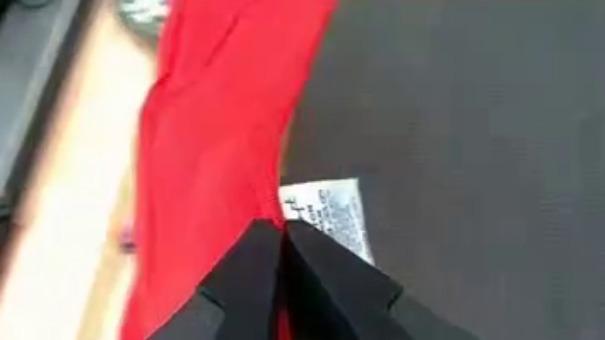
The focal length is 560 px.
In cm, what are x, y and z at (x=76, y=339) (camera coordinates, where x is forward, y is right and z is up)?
(49.2, -20.9, -15.6)

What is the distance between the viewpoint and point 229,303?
7.0 cm

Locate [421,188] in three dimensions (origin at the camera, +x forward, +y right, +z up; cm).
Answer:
(51.0, 10.3, -1.6)

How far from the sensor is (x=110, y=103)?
0.608 m

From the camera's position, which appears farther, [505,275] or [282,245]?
[505,275]

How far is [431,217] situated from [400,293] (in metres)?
0.433

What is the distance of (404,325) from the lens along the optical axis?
0.221 ft

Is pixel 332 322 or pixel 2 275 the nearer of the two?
pixel 332 322

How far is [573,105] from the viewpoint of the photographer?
526 mm

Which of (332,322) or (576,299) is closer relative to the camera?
(332,322)

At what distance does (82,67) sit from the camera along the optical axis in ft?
2.096

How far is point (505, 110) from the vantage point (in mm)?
533

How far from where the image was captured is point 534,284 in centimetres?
46.4

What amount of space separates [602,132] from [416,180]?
16.2 cm

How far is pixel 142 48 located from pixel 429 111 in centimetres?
33.7

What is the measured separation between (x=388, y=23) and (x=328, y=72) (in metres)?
0.086

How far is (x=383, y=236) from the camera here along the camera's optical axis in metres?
0.496

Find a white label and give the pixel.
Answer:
[325,214]
